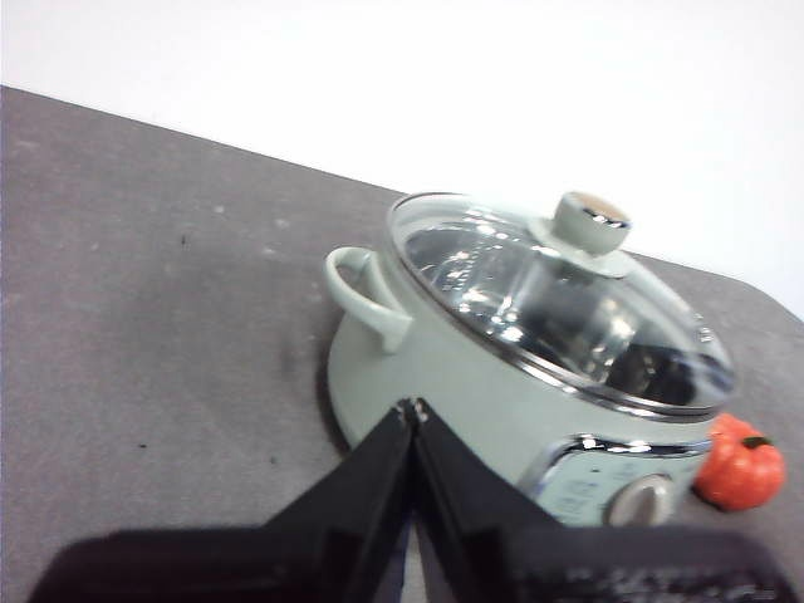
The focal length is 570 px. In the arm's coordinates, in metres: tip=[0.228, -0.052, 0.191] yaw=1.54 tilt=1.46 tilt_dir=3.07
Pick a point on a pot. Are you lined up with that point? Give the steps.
Pot: at (464, 390)
Where the gripper would land if it went straight down: below the picture
Offset right in the picture ≈ 0.055 m
Offset up in the picture ≈ 0.129 m
Picture right, in the arm's axes = (cos(yaw), sin(yaw)) = (cos(1.54), sin(1.54)) = (0.031, 1.000)
Picture up, in the arm's axes = (-sin(yaw), cos(yaw)) = (-1.000, 0.031)
Move = offset right · picture right + offset up · picture up = 0.055 · (0.031, 1.000) + 0.129 · (-1.000, 0.031) = (-0.127, 0.059) m
Goal = tip + move = (0.228, -0.052) + (-0.127, 0.059) = (0.101, 0.007) m
Length of the move = √((-0.127)² + 0.059²) = 0.140 m
Lined up (within 0.02 m)? 0.140 ≥ 0.02, so no
